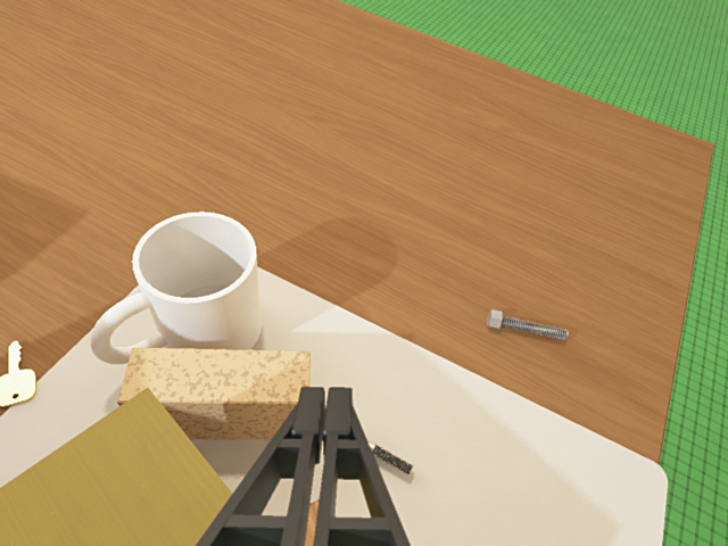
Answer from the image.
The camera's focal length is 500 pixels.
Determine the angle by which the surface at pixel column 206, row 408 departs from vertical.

0 degrees.

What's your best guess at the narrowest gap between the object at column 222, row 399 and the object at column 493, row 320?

14.0cm.

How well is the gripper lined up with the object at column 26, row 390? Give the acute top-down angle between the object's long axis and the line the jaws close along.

66 degrees.

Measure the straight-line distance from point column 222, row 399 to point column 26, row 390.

13.6cm.

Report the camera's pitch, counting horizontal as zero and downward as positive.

51 degrees.

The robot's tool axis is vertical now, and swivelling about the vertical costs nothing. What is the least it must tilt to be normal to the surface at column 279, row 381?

0 degrees.

